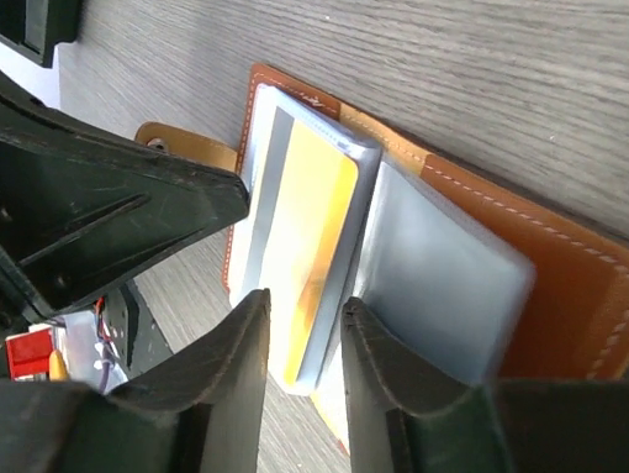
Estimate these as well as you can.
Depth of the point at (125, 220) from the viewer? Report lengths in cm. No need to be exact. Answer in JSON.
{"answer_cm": 17}

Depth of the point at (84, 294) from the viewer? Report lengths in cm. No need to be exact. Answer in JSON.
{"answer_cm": 17}

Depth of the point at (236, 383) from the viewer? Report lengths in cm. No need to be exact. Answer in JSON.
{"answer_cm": 8}

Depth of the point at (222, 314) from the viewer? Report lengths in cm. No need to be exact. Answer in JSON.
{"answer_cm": 25}

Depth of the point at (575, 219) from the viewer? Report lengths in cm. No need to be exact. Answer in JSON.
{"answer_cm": 10}

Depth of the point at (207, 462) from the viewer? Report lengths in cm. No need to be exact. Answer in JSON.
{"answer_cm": 6}

